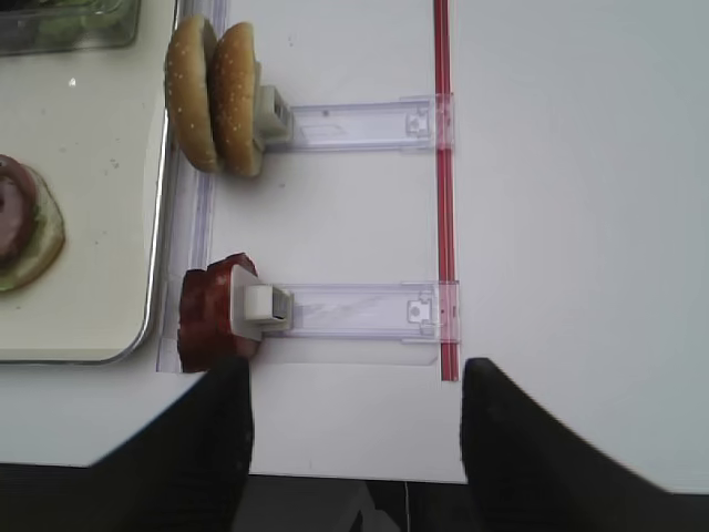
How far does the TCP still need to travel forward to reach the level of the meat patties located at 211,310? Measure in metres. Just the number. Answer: 0.160
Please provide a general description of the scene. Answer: A white table holds clear plastic holders, one containing sesame seed buns and the other containing reddish-brown slices that resemble patties. To the left, a light-coloured tray carries a partly assembled burger and a clear container with green contents. Two dark gripper fingers extend into view from the bottom edge.
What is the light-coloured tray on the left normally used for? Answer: Carrying or serving food.
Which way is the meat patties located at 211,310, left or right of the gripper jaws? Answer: left
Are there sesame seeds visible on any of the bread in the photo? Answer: Yes, the buns near the top of the photo are dotted with sesame seeds.
